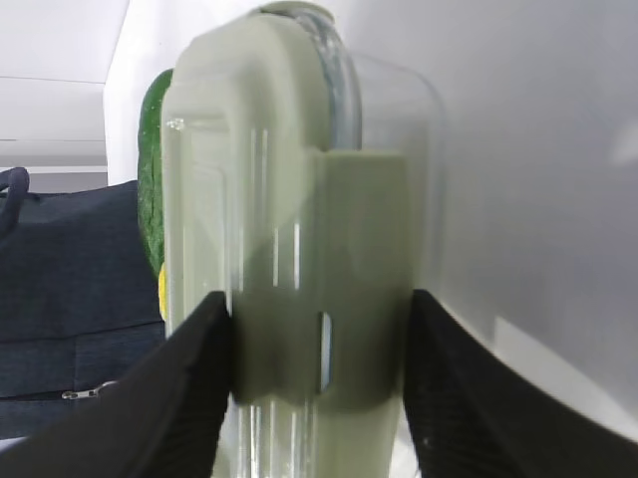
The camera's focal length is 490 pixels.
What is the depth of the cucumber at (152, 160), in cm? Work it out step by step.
Actual span ≈ 13.3 cm
Edges: (148, 257), (156, 78)
Span in pixels = √((156 − 148)² + (257 − 78)²) = 179 px
Depth = focal length × actual span ÷ span in pixels = 490 × 13.3 ÷ 179 = 36.4 cm
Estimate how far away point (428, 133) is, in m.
0.143
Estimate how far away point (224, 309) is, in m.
0.106
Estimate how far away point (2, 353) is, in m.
0.367
